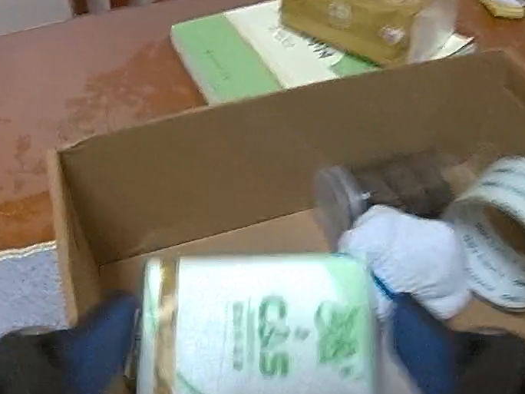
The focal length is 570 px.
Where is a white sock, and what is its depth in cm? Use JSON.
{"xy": [411, 260], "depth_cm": 29.6}
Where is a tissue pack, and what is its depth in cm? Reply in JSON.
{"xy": [262, 341], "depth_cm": 13.3}
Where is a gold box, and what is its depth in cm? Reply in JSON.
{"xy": [362, 4], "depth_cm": 44.0}
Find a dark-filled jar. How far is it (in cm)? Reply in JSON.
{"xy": [382, 187], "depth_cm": 34.4}
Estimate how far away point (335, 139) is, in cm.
34.4
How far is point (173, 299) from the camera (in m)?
0.14
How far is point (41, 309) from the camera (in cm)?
32.6
